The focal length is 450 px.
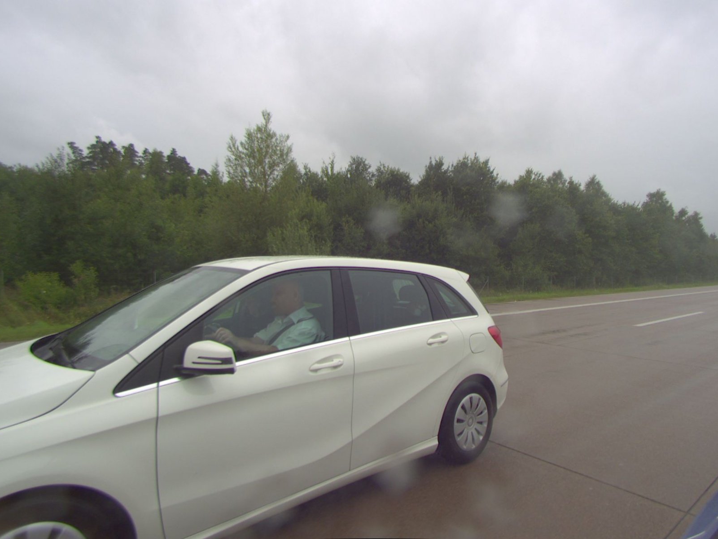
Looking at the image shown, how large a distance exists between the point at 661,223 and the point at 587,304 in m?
64.8

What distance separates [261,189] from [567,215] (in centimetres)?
3772

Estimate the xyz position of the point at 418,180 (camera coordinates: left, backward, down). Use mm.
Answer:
(-6910, -50593, -9736)

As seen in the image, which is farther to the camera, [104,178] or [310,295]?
[104,178]

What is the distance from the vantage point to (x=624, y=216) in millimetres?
58883

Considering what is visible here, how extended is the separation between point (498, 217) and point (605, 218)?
710 inches

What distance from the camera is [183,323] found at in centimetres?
358

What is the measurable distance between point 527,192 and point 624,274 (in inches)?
700

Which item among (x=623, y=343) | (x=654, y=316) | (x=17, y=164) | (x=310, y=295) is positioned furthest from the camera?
(x=17, y=164)

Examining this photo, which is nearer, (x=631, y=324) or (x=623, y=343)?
(x=623, y=343)

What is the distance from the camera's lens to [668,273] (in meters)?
73.9

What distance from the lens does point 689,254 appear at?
236 feet

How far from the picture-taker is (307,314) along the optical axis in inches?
157

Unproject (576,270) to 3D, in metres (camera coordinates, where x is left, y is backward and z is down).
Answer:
(-24.70, -49.54, 0.11)

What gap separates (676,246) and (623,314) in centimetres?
7426

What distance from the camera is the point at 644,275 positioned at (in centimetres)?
6779

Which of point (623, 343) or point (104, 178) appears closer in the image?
point (623, 343)

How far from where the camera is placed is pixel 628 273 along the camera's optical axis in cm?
6185

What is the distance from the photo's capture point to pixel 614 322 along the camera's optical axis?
11.6m

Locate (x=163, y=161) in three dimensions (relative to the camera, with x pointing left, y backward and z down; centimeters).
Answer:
(2399, -5585, -1273)

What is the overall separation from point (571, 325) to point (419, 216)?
2706 cm

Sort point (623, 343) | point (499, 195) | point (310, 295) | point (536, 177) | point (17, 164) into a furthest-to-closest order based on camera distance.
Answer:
point (536, 177), point (499, 195), point (17, 164), point (623, 343), point (310, 295)

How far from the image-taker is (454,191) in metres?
49.1
